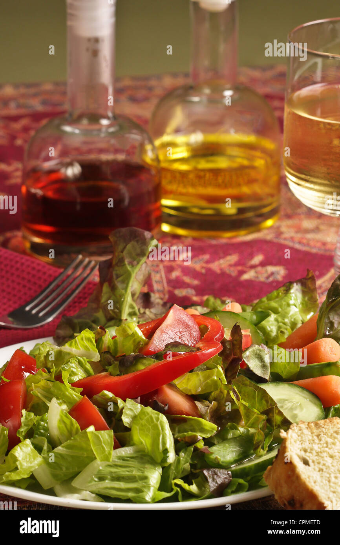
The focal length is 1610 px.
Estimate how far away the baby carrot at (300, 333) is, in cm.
95.3
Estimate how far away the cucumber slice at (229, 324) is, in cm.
94.1
